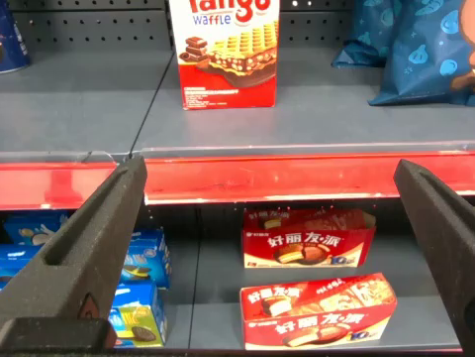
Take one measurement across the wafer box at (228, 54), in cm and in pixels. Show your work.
True size ≈ 10.2 cm
Edges: (176, 54), (277, 54)
Size in pixels = 277 - 176 = 101 px
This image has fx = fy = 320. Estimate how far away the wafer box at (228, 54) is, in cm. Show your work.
Distance from the camera = focal length * true size / size in pixels = 320 * 10.2 / 101 = 32.3 cm
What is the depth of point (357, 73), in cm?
42.9
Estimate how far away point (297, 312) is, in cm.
48.7
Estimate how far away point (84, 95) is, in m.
0.382
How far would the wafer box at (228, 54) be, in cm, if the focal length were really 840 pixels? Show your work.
Distance from the camera = focal length * true size / size in pixels = 840 * 10.2 / 101 = 84.8 cm
